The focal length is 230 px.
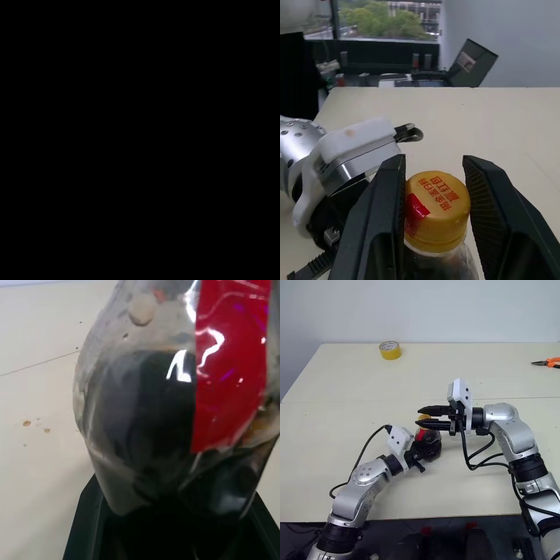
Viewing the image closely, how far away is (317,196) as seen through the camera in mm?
144

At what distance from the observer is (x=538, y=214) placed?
6.6 centimetres

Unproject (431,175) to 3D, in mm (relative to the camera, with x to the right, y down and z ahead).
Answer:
(5, 14, 94)

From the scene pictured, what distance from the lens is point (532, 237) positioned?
2.38 inches

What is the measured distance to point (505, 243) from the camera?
6.3 centimetres

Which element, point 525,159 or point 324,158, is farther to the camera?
point 525,159

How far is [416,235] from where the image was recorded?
0.266 ft

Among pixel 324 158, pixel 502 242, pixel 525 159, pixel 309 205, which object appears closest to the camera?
pixel 502 242

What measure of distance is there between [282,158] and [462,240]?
16.2 centimetres

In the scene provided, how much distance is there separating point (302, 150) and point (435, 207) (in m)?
0.148

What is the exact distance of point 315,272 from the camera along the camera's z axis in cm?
14.8

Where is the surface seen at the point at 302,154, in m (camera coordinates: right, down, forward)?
(-0.095, 0.012, 0.182)

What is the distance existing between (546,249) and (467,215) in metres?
0.027

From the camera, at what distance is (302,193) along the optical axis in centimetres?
15.0

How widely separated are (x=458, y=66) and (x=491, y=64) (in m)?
0.205

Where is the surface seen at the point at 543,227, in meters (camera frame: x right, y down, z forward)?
(0.034, 0.024, 0.063)

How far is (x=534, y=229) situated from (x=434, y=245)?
35 mm

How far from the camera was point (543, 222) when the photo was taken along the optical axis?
6.4cm

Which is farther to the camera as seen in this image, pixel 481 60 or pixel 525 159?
pixel 481 60

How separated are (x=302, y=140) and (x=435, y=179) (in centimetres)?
14.9

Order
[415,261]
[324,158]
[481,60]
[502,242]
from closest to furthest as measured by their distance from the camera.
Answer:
[502,242]
[415,261]
[324,158]
[481,60]

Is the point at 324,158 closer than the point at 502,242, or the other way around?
the point at 502,242

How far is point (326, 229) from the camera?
0.504 ft
